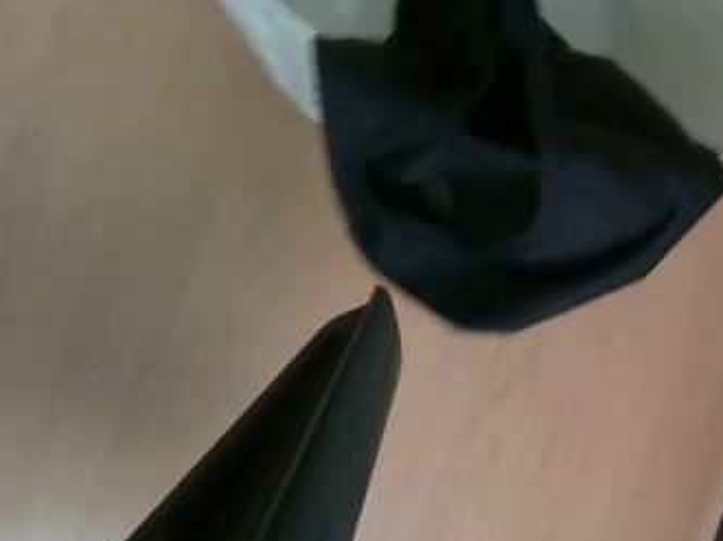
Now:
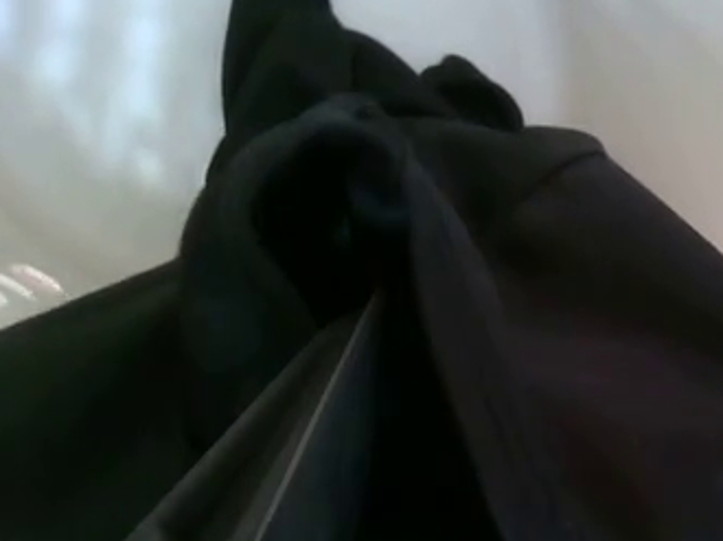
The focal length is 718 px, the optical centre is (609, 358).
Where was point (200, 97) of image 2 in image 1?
[381, 10]
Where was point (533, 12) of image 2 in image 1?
out of view
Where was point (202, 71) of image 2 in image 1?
out of view
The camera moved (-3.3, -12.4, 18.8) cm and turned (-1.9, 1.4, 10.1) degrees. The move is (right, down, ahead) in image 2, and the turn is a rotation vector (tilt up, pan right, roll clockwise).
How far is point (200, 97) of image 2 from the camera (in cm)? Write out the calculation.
Same point in image 1: (381, 10)
Lens distortion: small
With the camera's turn undone = (381, 10) rotated by (1.9, -1.4, -10.1) degrees = (296, 25)
Disparity in x = 296 - 200 = 96 px
Pixels from centre = 296 - 609 = -313 px
Depth = (focal length * move right - pixels from centre * move ahead) / disparity = (718 * (-3.3) - (-313) * 18.8) / 96 = (-2369.4 - (-5884.4)) / 96 = 3515 / 96 = 36.6 cm
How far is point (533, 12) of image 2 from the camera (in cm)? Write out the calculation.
Same point in image 1: out of view, so can't triangulate
Depth by eye: about 41.6 cm
